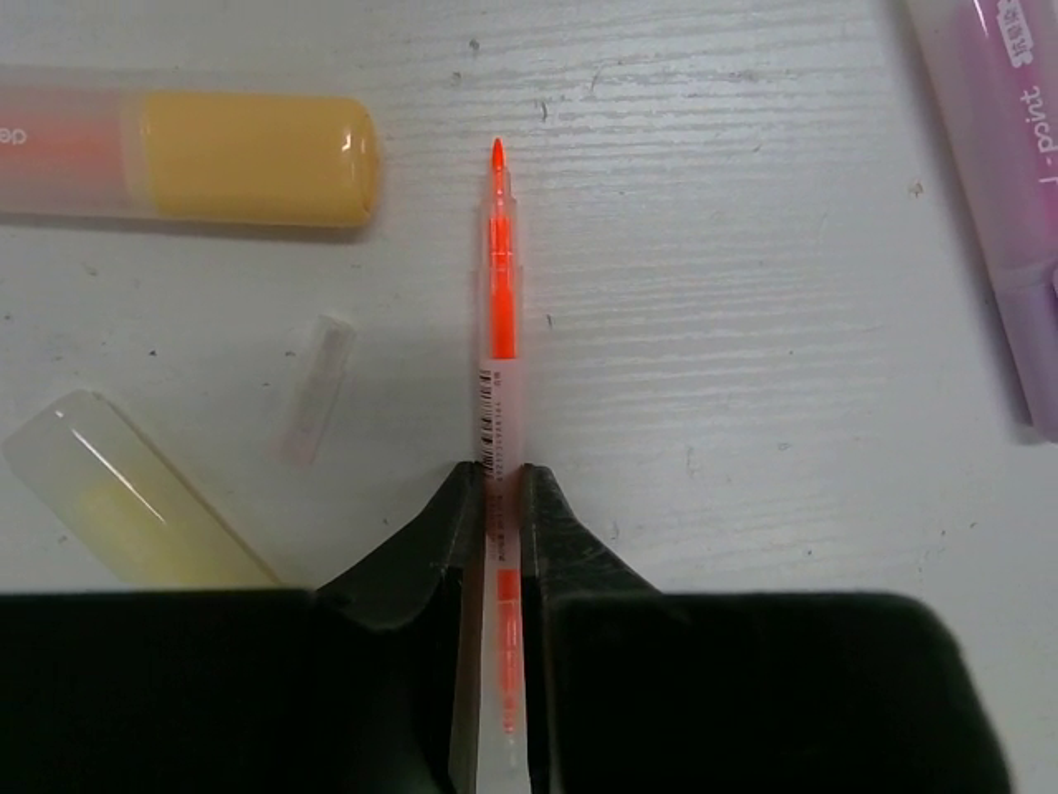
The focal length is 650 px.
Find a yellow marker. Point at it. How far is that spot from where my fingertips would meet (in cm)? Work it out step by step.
Where the fingertips would meet: pixel (508, 476), depth ~ 14.9 cm
Yellow marker: pixel (182, 156), depth ~ 11.9 cm
Forward = object depth - fingertip depth = 11.9 - 14.9 = -3.0 cm
Right of the fingertips ~ -5.9 cm
Down from the fingertips ~ -6.2 cm
Total distance = sqrt(forward**2 + right**2 + down**2) = sqrt((-3.0)**2 + (-5.9)**2 + (-6.2)**2) = 9.1 cm
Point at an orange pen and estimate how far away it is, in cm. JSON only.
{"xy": [501, 731], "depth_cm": 16.6}
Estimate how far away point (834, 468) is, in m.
0.154
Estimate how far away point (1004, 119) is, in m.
0.129
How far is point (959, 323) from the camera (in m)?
0.148
